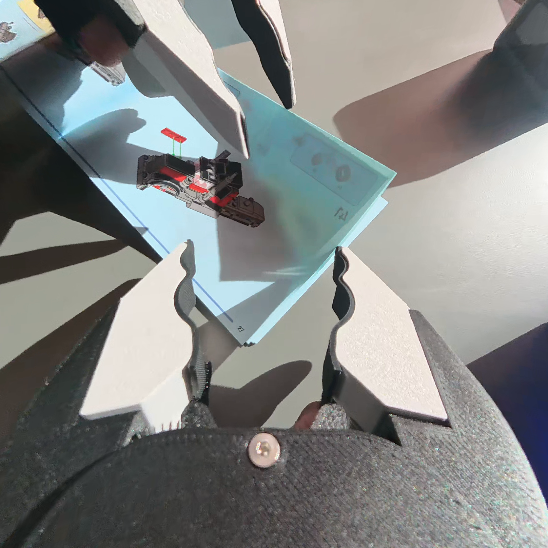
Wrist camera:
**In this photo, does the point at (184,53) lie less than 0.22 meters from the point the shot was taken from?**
yes

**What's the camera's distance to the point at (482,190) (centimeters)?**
That's 18.3 centimeters.

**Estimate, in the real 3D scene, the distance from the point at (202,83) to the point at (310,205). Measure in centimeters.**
Around 8.4 centimeters.

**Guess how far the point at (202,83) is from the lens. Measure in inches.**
About 4.3 inches from the camera.

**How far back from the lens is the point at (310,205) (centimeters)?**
Approximately 16.3 centimeters.

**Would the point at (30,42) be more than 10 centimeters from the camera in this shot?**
yes

